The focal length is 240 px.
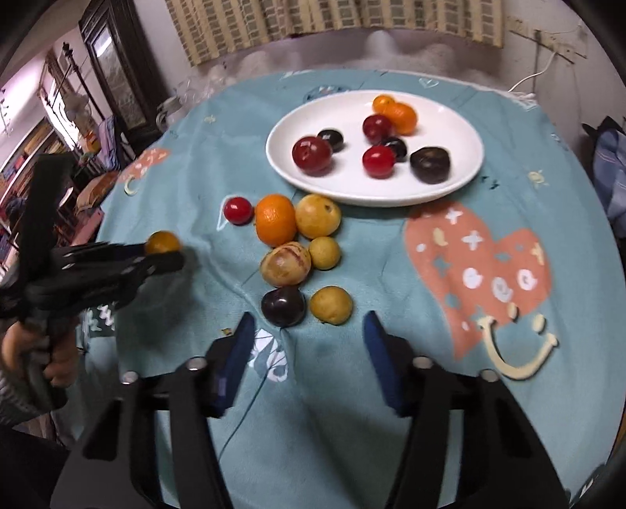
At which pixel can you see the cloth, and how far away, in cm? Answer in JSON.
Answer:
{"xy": [352, 392], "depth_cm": 13.9}

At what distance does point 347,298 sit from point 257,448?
0.128 m

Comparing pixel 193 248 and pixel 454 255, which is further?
pixel 193 248

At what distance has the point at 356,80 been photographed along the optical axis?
1.293ft

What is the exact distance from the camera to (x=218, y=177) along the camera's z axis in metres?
0.302

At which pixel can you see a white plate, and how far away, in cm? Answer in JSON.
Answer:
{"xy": [450, 118], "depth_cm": 24.3}

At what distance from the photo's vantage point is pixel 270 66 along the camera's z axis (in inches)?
35.77

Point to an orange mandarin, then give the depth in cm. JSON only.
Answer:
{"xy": [275, 219], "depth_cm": 19.0}

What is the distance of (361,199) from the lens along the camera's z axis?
7.24 inches

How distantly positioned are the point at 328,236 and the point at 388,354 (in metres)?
0.143

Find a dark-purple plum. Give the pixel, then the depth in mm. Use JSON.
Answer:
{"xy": [283, 305], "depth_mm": 163}

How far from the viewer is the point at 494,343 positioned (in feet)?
0.418

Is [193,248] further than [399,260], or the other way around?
[193,248]

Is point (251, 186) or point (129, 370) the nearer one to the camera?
point (129, 370)

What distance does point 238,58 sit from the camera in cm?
89.1

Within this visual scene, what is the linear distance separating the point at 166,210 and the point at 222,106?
0.348 metres

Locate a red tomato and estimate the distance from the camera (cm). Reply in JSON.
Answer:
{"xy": [238, 210], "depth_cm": 23.2}

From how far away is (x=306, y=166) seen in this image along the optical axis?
0.766 feet

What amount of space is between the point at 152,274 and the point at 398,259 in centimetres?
19.8

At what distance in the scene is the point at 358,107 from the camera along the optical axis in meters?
0.312

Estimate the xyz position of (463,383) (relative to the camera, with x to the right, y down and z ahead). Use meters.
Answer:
(0.054, 0.045, 0.064)

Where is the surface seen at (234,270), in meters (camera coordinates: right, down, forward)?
(-0.069, 0.013, 0.211)
